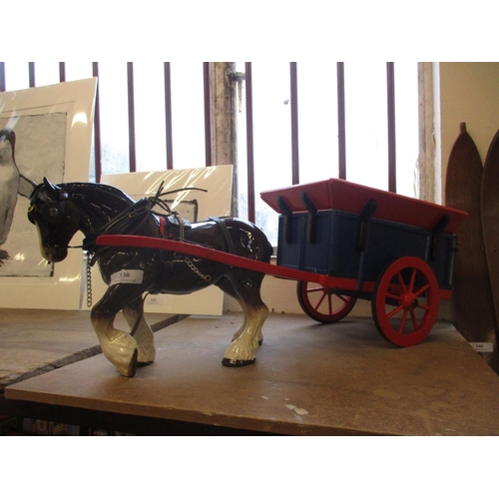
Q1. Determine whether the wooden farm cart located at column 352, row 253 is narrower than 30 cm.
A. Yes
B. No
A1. A. Yes

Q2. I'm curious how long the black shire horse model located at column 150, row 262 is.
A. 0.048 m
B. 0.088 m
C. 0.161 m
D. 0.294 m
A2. D. 0.294 m

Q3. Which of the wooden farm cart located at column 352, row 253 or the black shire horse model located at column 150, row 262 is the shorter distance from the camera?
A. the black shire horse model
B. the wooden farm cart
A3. A. the black shire horse model

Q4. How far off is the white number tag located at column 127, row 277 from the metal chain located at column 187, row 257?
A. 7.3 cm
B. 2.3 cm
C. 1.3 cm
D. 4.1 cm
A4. A. 7.3 cm

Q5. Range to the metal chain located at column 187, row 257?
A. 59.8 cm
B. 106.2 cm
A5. A. 59.8 cm

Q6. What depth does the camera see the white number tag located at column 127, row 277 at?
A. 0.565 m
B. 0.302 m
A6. A. 0.565 m

